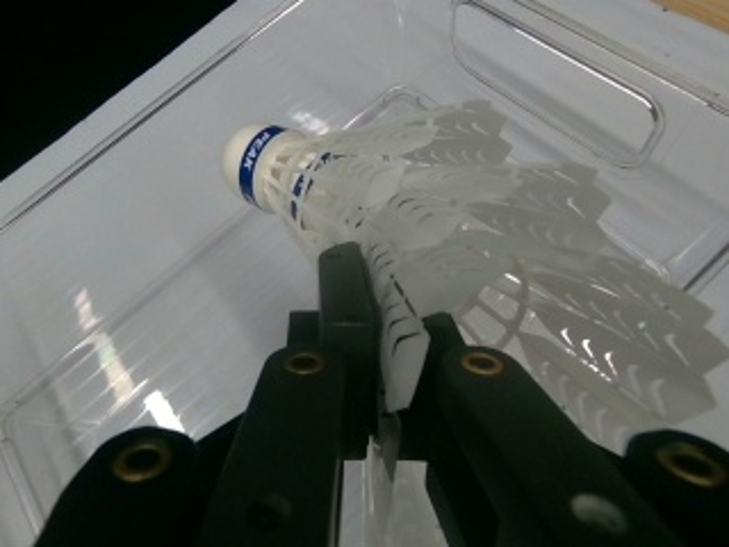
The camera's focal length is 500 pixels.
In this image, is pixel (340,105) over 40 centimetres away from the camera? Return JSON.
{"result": false}

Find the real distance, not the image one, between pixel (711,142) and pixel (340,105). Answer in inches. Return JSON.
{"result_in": 6}

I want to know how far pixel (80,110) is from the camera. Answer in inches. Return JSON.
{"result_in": 12}

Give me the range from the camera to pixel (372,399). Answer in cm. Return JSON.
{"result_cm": 8}

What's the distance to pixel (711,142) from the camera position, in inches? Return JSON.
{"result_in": 9}

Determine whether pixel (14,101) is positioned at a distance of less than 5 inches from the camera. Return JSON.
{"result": false}

